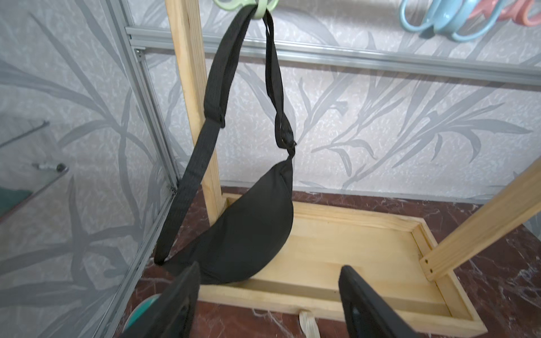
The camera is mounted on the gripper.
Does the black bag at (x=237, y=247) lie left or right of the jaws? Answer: Left
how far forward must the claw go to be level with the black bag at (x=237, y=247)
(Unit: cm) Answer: 21.2 centimeters
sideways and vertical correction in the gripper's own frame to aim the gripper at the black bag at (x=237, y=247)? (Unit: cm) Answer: 6.4 centimeters left; 21.8 centimeters down
